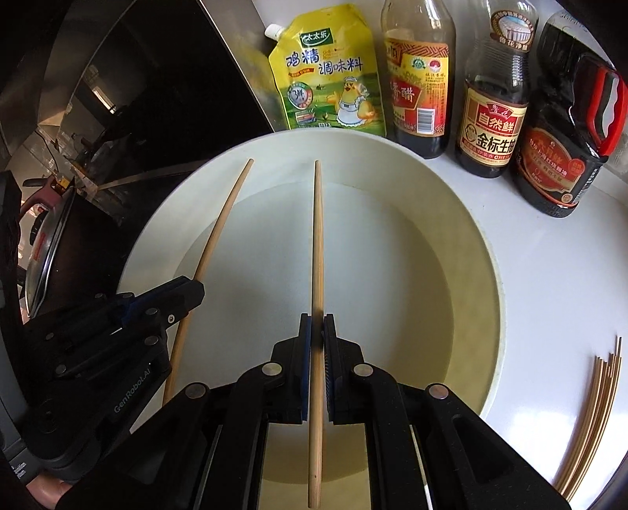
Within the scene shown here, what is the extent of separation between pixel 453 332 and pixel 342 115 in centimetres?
24.8

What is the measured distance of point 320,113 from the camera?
0.245 m

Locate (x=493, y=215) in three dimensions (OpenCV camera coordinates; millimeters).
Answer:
(172, -51, 184)

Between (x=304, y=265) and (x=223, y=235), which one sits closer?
(x=304, y=265)

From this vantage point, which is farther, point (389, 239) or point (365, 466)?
point (389, 239)

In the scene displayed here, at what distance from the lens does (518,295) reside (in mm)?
150

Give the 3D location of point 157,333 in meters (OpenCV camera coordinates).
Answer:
(-0.077, 0.032, 0.096)

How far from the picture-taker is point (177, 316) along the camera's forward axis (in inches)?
4.83

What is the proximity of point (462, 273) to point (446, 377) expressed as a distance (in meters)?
0.067

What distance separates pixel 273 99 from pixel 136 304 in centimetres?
26.4

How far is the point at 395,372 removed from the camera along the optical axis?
14.0 cm

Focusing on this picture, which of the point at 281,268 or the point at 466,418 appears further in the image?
the point at 281,268

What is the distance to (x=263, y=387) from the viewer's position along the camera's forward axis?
0.221 feet

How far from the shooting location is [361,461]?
119mm

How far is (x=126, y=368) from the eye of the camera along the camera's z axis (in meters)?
0.066

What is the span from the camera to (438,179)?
123 mm

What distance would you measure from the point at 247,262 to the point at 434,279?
5.94 inches

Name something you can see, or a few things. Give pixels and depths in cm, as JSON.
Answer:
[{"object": "sauce bottles", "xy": [493, 118], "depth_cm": 13.4}]
